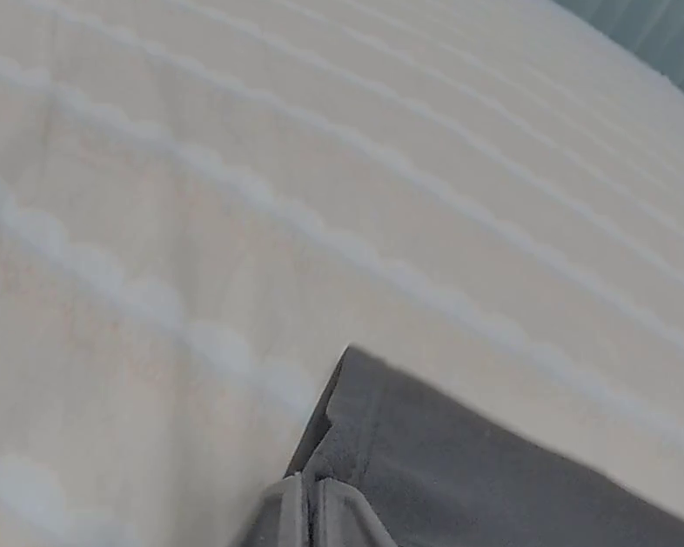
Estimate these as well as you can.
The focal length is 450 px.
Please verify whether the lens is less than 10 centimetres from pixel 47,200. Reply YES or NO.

NO

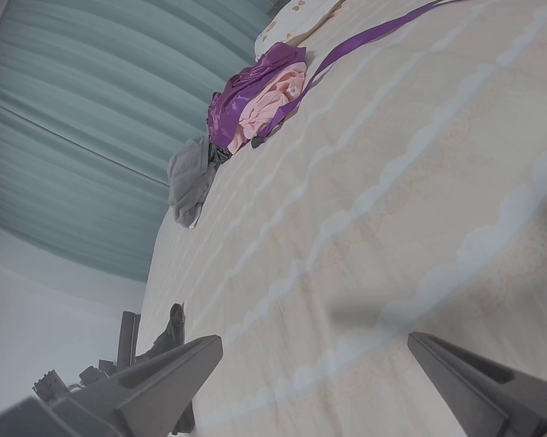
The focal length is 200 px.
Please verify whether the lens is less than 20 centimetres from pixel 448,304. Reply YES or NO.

YES

